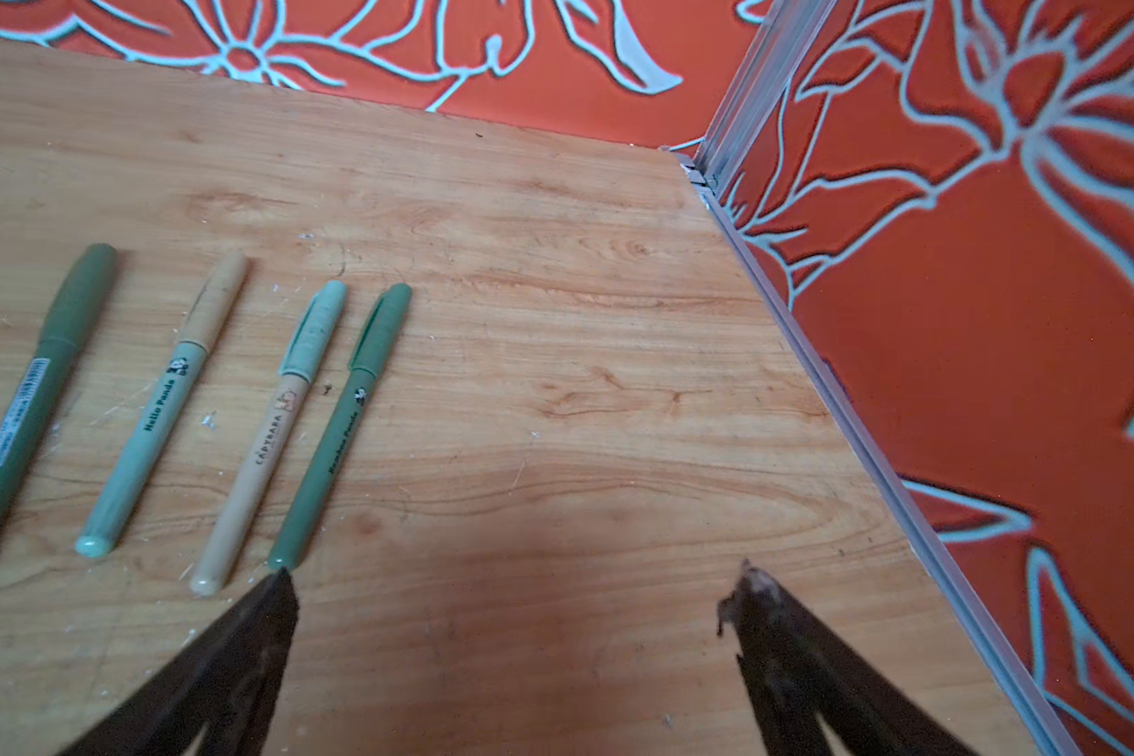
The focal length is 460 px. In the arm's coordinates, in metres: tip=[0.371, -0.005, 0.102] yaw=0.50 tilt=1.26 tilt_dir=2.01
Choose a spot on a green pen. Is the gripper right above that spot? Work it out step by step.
Green pen: at (381, 329)
Where the gripper would land: (469, 685)
Offset right in the image ≈ -0.057 m
Offset up in the image ≈ 0.133 m
Image right, in the arm's axes = (cos(yaw), sin(yaw)) = (cos(0.50), sin(0.50)) = (0.878, 0.479)
Image up, in the arm's axes = (-sin(yaw), cos(yaw)) = (-0.479, 0.878)
Move = offset right × image right + offset up × image up = -0.057 × (0.878, 0.479) + 0.133 × (-0.479, 0.878) = (-0.114, 0.089) m
New position = tip + move = (0.371, -0.005) + (-0.114, 0.089) = (0.257, 0.084) m
Length of the move = √((-0.114)² + 0.089²) = 0.145 m
Lined up (within 0.02 m)? 0.145 ≥ 0.02, so no
